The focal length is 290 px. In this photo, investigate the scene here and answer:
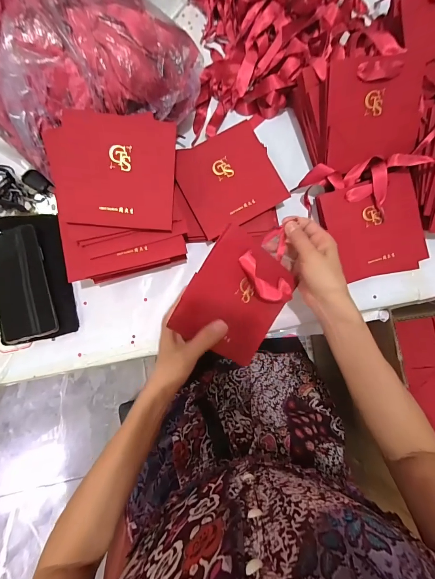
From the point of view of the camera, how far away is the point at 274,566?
0.21 m

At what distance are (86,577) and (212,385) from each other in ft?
0.97

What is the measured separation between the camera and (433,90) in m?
0.43

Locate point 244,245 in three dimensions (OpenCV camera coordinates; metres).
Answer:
(0.032, -0.052, 0.340)

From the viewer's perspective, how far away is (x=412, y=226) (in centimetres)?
43.3

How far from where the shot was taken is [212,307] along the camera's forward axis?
34.5cm

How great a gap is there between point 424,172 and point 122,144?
43.4 centimetres

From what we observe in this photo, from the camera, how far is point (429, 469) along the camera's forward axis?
12.30 inches

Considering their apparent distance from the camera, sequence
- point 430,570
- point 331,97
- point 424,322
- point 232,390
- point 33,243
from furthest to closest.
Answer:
point 424,322 → point 232,390 → point 33,243 → point 331,97 → point 430,570

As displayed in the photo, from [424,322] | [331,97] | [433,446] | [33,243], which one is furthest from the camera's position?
[424,322]

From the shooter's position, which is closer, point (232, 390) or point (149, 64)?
point (149, 64)

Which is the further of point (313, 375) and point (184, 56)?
point (313, 375)

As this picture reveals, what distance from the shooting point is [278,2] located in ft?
1.49

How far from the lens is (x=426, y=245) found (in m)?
0.44

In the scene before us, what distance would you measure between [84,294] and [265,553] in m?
0.39

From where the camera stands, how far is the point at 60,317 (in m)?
0.43

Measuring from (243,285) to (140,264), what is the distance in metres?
0.15

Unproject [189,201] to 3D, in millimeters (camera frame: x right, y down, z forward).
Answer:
(-42, -134, 435)

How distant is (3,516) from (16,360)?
127.5 centimetres

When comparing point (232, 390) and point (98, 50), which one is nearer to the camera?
point (98, 50)

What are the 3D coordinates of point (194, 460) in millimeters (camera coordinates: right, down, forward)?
(-33, 248, 416)

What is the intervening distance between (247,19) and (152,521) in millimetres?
716

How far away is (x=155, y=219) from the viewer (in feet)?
1.27
